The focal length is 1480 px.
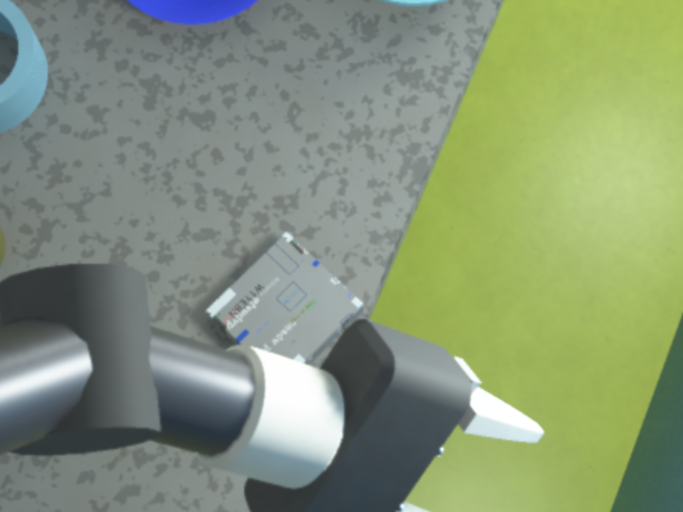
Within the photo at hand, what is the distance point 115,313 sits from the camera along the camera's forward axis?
574 millimetres

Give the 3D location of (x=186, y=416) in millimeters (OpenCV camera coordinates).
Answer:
(-62, 65, 598)

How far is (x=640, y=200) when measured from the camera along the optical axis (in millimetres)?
1741

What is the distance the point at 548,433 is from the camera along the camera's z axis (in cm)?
167.0

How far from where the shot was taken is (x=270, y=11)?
114.8 centimetres

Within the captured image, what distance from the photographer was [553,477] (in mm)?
1657

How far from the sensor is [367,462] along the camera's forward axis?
651 millimetres

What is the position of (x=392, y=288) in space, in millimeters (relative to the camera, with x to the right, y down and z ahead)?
(59, 38, 1717)

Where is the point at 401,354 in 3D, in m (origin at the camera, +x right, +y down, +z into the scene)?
(0.026, 0.043, 0.641)

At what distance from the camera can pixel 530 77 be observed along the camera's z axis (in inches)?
70.23

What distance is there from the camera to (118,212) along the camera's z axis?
110.7 centimetres

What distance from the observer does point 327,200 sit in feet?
3.634
